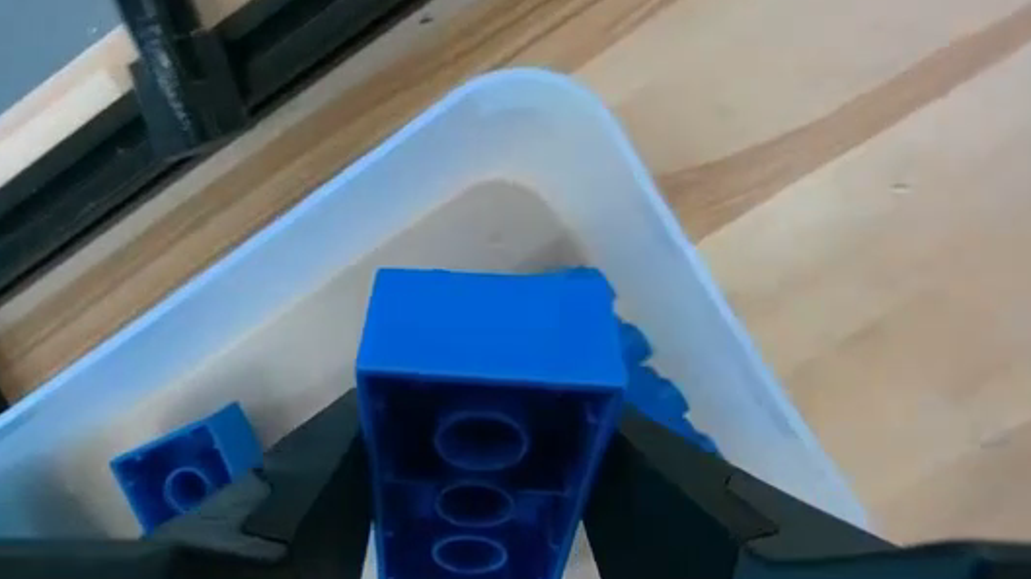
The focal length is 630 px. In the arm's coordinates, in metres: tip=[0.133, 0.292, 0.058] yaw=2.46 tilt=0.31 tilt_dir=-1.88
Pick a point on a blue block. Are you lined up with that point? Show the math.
Blue block: at (482, 439)
Going straight down, the gripper lands at: (481, 419)
Offset right in the image ≈ 0.001 m
Offset up in the image ≈ 0.003 m
Image right, in the arm's axes = (cos(yaw), sin(yaw)) = (cos(2.46), sin(2.46)) = (-0.777, 0.630)
Image up, in the arm's axes = (-sin(yaw), cos(yaw)) = (-0.630, -0.777)
Move = offset right × image right + offset up × image up = 0.001 × (-0.777, 0.630) + 0.003 × (-0.630, -0.777) = (-0.003, -0.002) m
Target = tip + move = (0.133, 0.292) + (-0.003, -0.002) = (0.130, 0.290) m
Distance to move = √((-0.003)² + (-0.002)²) = 0.004 m
Lined up (within 0.02 m)? 0.004 < 0.02, so yes
